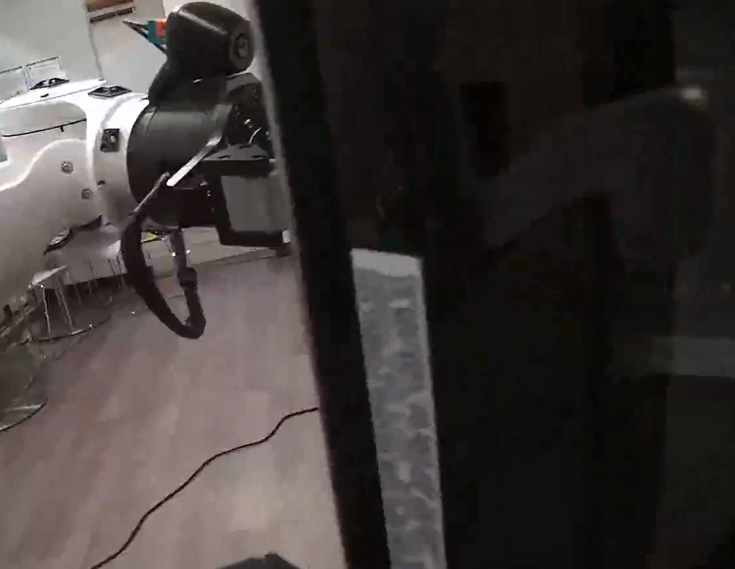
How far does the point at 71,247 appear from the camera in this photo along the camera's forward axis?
384mm

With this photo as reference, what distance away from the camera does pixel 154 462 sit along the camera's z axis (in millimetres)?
2218

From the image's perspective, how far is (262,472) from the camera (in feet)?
6.73

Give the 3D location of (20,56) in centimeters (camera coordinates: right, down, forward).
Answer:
(-242.9, -170.5, 438.5)

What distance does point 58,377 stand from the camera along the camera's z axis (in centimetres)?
328.5

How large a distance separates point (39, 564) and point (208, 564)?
21.96 inches

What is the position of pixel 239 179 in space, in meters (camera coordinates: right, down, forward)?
(-0.052, -0.046, 0.271)

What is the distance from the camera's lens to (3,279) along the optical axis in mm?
361

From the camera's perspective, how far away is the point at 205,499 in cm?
193.0

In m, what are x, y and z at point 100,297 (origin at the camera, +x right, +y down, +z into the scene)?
(-2.040, 0.042, 4.756)

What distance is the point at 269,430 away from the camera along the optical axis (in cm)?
232.7

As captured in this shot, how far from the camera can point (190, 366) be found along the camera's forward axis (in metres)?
3.12

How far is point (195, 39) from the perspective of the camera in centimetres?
31.7
